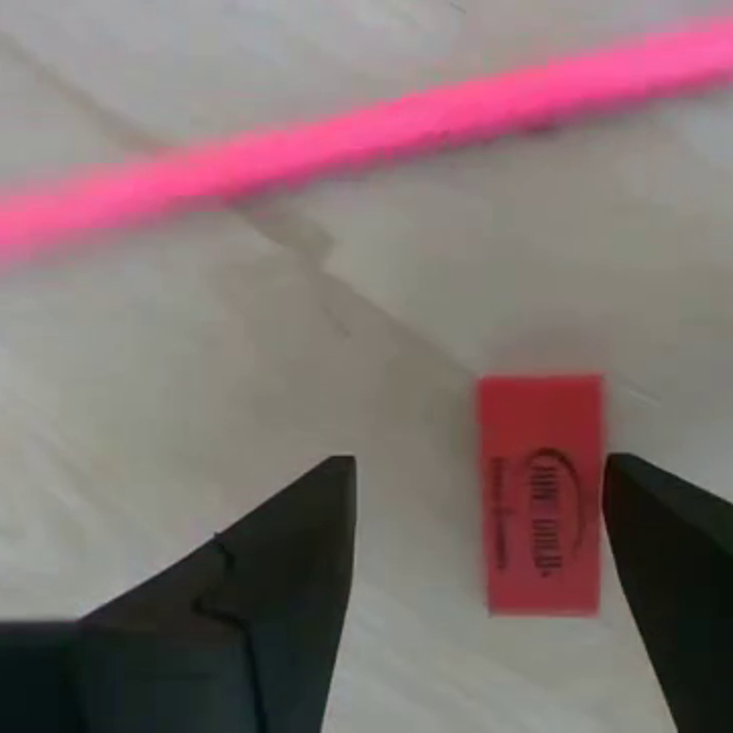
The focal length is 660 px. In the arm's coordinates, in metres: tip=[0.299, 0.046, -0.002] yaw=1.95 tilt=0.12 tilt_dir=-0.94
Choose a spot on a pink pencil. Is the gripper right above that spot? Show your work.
Pink pencil: at (294, 141)
Going straight down, the gripper lands at: (484, 473)
Offset right in the picture ≈ -0.031 m
Offset up in the picture ≈ 0.054 m
Picture right, in the arm's axes = (cos(yaw), sin(yaw)) = (cos(1.95), sin(1.95)) = (-0.370, 0.929)
Picture up, in the arm's axes = (-sin(yaw), cos(yaw)) = (-0.929, -0.370)
Move = offset right · picture right + offset up · picture up = -0.031 · (-0.370, 0.929) + 0.054 · (-0.929, -0.370) = (-0.039, -0.049) m
Target = tip + move = (0.299, 0.046) + (-0.039, -0.049) = (0.260, -0.003) m
Distance to move = √((-0.039)² + (-0.049)²) = 0.063 m
Lined up (within 0.02 m)? 0.063 ≥ 0.02, so no
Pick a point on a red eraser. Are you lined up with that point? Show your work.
Red eraser: at (540, 495)
Going straight down, the gripper lands at: (484, 473)
Offset right in the picture ≈ 0.011 m
Offset up in the picture ≈ -0.003 m
Picture right, in the arm's axes = (cos(yaw), sin(yaw)) = (cos(1.95), sin(1.95)) = (-0.370, 0.929)
Picture up, in the arm's axes = (-sin(yaw), cos(yaw)) = (-0.929, -0.370)
Move = offset right · picture right + offset up · picture up = 0.011 · (-0.370, 0.929) + (-0.003) · (-0.929, -0.370) = (-0.001, 0.011) m
Target = tip + move = (0.299, 0.046) + (-0.001, 0.011) = (0.298, 0.057) m
Distance to move = √((-0.001)² + 0.011²) = 0.011 m
Lined up (within 0.02 m)? 0.011 < 0.02, so yes
